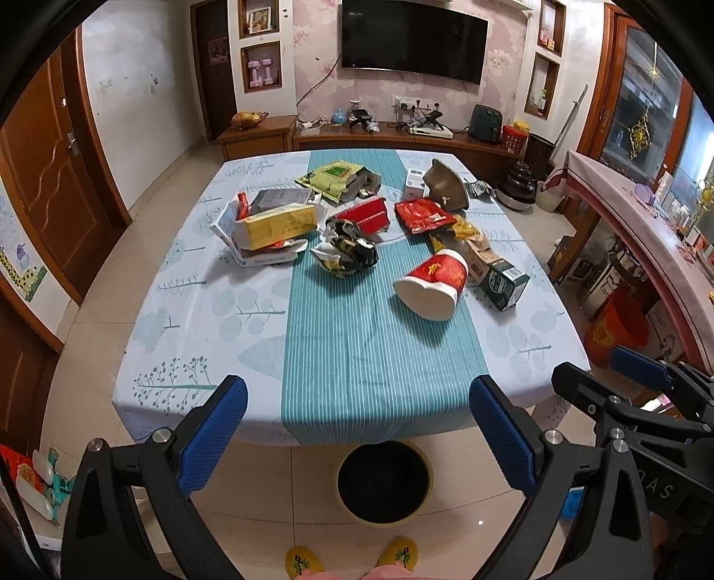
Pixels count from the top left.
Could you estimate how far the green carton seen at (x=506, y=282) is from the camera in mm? about 312mm
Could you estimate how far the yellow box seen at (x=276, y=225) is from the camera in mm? about 352mm
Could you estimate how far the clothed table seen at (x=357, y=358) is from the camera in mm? about 293mm
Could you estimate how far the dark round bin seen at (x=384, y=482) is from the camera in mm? about 691mm
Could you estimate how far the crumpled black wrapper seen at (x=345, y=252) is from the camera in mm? about 341mm
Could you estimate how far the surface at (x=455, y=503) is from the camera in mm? about 668mm
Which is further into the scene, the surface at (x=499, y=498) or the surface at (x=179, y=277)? the surface at (x=499, y=498)
